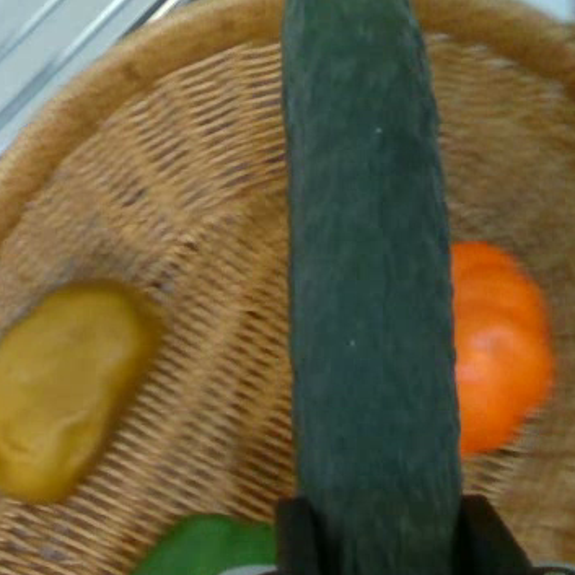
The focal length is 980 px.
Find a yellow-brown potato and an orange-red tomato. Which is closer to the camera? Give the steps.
Yellow-brown potato: pixel (56, 391), depth ≈ 35.7 cm
Orange-red tomato: pixel (499, 346), depth ≈ 31.6 cm
Comparison: 31.6 < 35.7
Answer: orange-red tomato
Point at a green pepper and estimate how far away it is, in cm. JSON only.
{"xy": [199, 561], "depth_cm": 34.4}
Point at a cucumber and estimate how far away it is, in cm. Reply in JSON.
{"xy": [373, 318], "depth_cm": 16.8}
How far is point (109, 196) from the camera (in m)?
0.407
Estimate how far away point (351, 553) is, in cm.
15.9
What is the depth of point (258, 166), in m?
0.419
